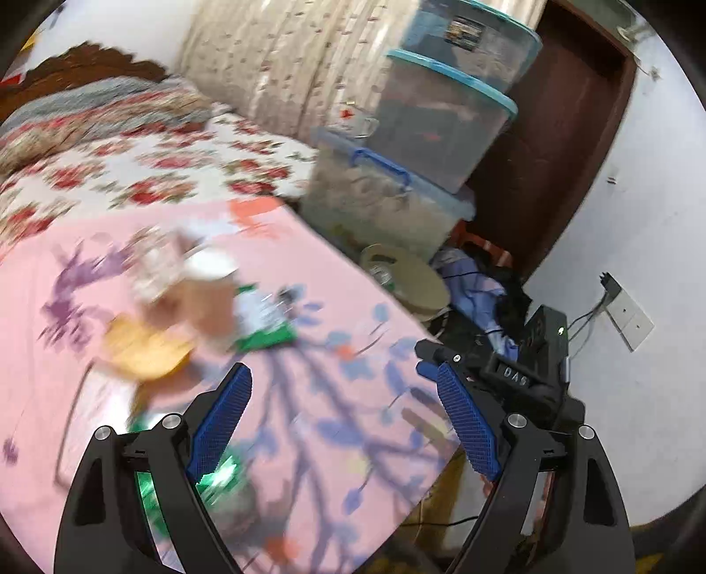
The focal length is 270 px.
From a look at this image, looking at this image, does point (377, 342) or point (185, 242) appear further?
point (377, 342)

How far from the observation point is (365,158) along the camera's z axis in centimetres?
59.0

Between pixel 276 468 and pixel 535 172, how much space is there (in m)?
1.643

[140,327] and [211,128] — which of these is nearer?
[140,327]

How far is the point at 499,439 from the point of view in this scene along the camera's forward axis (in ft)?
0.214

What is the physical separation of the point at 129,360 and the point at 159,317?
3.11 inches

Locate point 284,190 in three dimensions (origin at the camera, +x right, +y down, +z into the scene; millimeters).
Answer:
(-207, -354, 841)

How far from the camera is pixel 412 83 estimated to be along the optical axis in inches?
20.55

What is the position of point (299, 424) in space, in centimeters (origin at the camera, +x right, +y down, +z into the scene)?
(-4.5, 12.2, 23.6)

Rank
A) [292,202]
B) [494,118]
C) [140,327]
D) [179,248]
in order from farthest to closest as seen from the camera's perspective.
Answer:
[292,202]
[494,118]
[179,248]
[140,327]

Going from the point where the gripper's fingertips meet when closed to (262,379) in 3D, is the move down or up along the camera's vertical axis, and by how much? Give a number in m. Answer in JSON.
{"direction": "down", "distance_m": 0.049}

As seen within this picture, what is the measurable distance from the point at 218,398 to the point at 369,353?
0.274 m

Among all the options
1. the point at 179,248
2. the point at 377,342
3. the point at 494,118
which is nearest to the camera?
the point at 179,248

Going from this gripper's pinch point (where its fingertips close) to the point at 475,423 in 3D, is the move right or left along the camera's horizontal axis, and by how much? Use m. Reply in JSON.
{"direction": "right", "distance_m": 0.043}

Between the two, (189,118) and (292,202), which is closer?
(292,202)

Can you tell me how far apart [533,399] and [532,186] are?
1.460 m

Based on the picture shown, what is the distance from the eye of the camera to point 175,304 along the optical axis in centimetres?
26.8

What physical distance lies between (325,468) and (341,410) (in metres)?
0.068

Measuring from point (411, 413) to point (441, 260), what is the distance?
72.5 cm

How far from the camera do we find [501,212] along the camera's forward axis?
1.261 metres

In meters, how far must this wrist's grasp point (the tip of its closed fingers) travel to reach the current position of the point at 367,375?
0.197

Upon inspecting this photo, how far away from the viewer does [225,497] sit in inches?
6.10

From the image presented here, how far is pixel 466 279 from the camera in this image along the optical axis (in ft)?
2.898

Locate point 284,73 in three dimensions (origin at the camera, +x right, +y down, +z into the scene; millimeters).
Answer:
(-355, -1278, 1132)

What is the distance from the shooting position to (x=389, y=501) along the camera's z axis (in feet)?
0.663

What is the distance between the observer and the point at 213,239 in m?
0.402

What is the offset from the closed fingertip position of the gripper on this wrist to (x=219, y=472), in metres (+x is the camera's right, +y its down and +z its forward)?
(-0.103, 0.109, 0.039)
